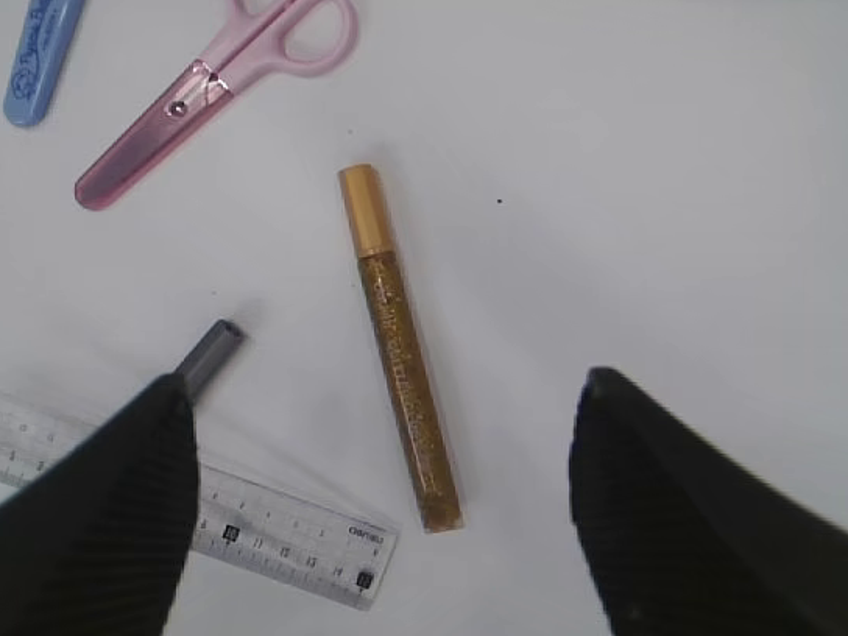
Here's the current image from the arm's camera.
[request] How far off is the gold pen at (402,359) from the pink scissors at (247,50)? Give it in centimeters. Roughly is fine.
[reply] 12 centimeters
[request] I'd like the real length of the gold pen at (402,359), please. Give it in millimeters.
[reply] 129 millimeters
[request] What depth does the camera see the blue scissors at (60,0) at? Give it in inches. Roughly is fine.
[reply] 11 inches
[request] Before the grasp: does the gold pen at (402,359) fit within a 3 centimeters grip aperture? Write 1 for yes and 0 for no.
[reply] 1
